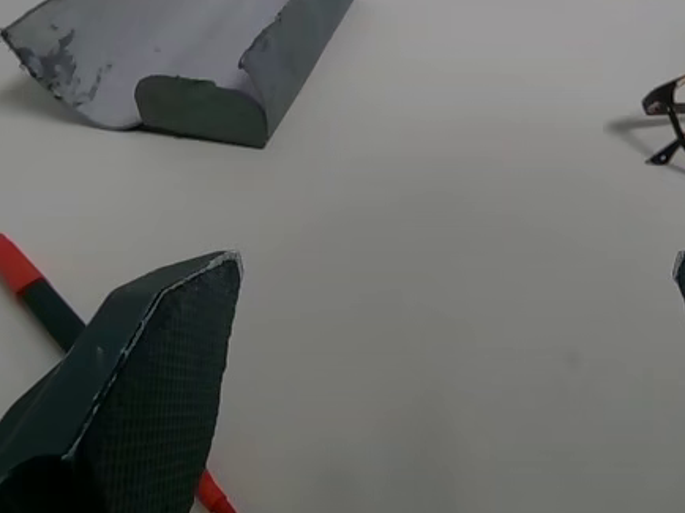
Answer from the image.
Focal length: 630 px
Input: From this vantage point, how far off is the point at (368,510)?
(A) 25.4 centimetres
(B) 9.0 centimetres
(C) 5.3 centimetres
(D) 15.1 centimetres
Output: (D) 15.1 centimetres
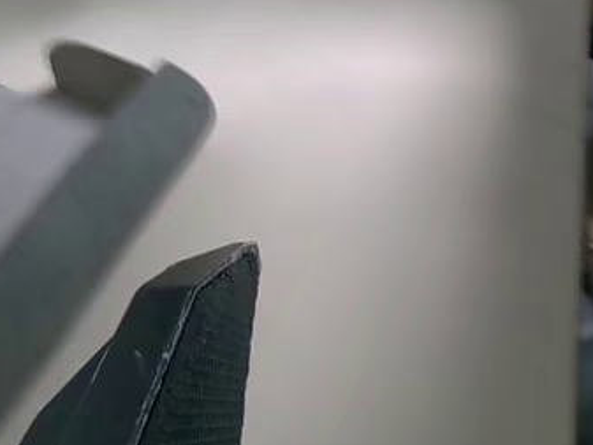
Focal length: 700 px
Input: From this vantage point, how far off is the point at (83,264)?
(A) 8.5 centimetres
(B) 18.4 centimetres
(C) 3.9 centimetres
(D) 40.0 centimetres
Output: (B) 18.4 centimetres
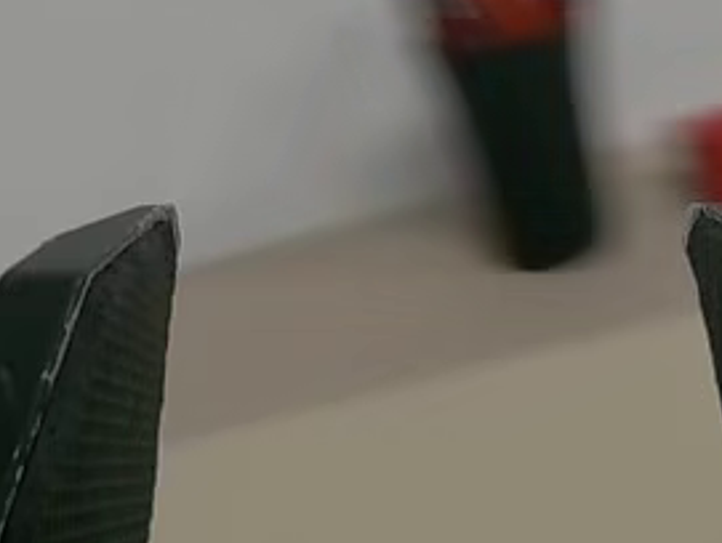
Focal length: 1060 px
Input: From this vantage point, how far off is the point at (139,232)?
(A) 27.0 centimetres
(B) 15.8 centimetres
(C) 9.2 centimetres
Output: (C) 9.2 centimetres
